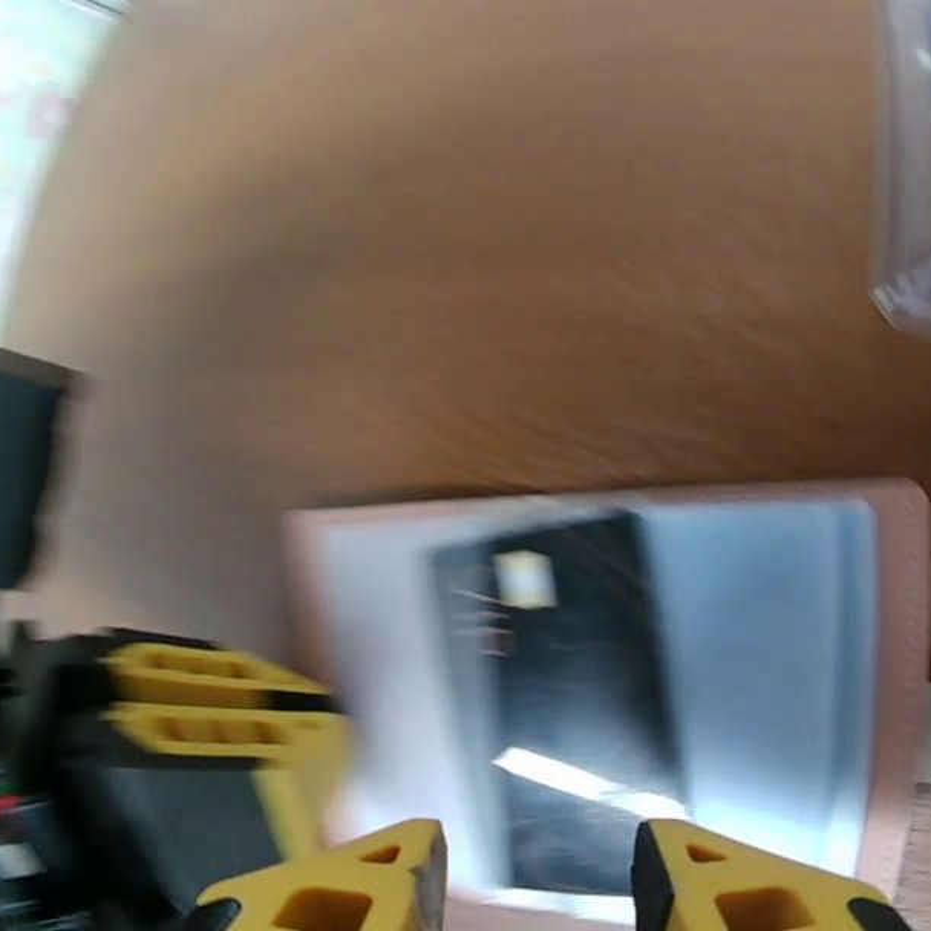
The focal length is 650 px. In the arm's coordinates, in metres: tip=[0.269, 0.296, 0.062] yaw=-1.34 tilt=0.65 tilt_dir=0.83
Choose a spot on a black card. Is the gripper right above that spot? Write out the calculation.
Black card: pixel (568, 688)
Where the gripper would land: (661, 741)
Offset right in the image ≈ -0.022 m
Offset up in the image ≈ 0.011 m
Image right, in the arm's axes = (cos(yaw), sin(yaw)) = (cos(-1.34), sin(-1.34)) = (0.229, -0.973)
Image up, in the arm's axes = (-sin(yaw), cos(yaw)) = (0.973, 0.229)
Move = offset right · image right + offset up · image up = -0.022 · (0.229, -0.973) + 0.011 · (0.973, 0.229) = (0.006, 0.024) m
New position = tip + move = (0.269, 0.296) + (0.006, 0.024) = (0.275, 0.320) m
Distance to move = √(0.006² + 0.024²) = 0.025 m
Lined up (within 0.02 m)? 0.025 ≥ 0.02, so no
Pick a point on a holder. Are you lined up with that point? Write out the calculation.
Holder: pixel (905, 642)
Where the gripper would land: (661, 741)
Offset right in the image ≈ 0.051 m
Offset up in the image ≈ 0.022 m
Image right, in the arm's axes = (cos(yaw), sin(yaw)) = (cos(-1.34), sin(-1.34)) = (0.229, -0.973)
Image up, in the arm's axes = (-sin(yaw), cos(yaw)) = (0.973, 0.229)
Move = offset right · image right + offset up · image up = 0.051 · (0.229, -0.973) + 0.022 · (0.973, 0.229) = (0.033, -0.045) m
New position = tip + move = (0.269, 0.296) + (0.033, -0.045) = (0.302, 0.251) m
Distance to move = √(0.033² + (-0.045)²) = 0.056 m
Lined up (within 0.02 m)? 0.056 ≥ 0.02, so no
